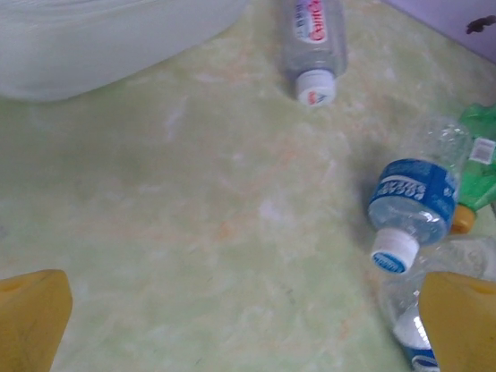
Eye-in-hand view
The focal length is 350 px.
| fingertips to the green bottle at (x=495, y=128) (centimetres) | 39.0 |
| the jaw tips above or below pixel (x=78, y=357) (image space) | above |
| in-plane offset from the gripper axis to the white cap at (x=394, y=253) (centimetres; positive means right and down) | +11.1, +11.6 |
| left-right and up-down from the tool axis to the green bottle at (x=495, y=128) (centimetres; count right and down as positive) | +26.5, +8.1 |
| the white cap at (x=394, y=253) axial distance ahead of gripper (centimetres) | 12.5 |
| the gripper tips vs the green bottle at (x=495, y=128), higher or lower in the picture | lower |
